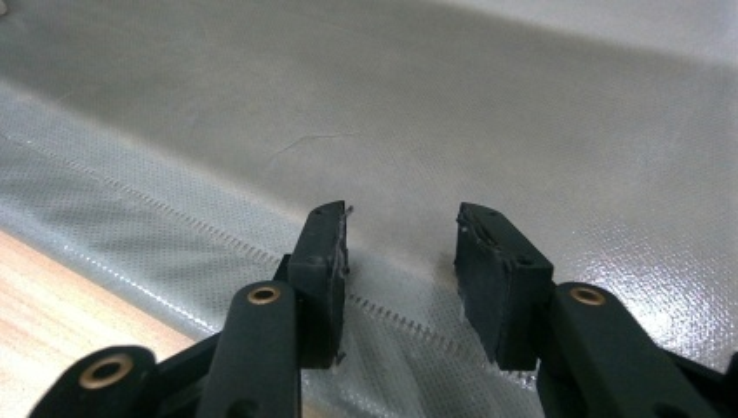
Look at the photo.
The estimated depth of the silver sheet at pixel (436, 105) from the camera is 153 mm.
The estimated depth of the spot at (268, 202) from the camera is 128 mm.
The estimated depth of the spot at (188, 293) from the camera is 111 mm.
